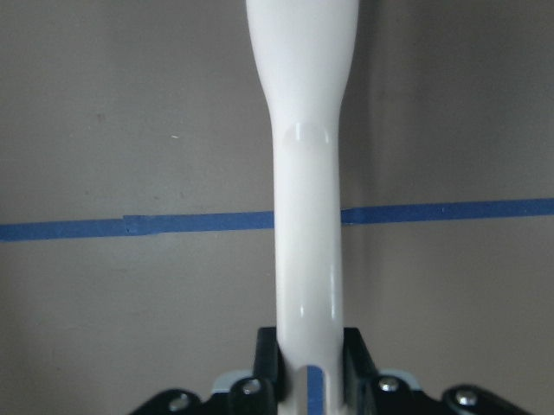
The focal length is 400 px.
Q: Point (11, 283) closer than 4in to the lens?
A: no
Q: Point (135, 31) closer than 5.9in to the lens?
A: no
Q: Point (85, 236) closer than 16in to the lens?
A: yes
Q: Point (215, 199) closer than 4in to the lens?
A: no
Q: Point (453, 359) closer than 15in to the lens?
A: yes
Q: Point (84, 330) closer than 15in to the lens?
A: yes
